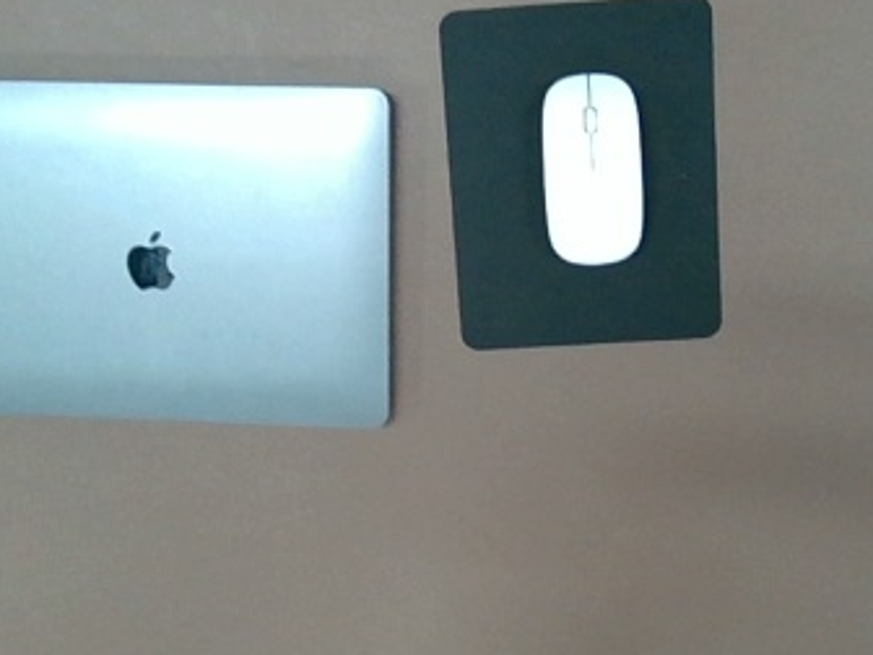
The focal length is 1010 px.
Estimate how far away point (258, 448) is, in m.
0.658
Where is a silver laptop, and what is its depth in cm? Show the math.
Pixel: (164, 253)
Opposite edges: (143, 416), (150, 83)
Apparent size = √((150 - 143)² + (416 - 83)²) = 333 px
Real size ≈ 21.1 cm
Depth = focal length × real size / apparent size = 1010 × 21.1 / 333 = 64.0 cm
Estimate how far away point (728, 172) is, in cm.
61.9
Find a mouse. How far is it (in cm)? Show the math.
Pixel: (591, 115)
Opposite edges: (593, 74), (593, 266)
Apparent size = 266 - 74 = 192 px
Real size ≈ 11.5 cm
Depth = focal length × real size / apparent size = 1010 × 11.5 / 192 = 60.5 cm
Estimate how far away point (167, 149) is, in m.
0.622
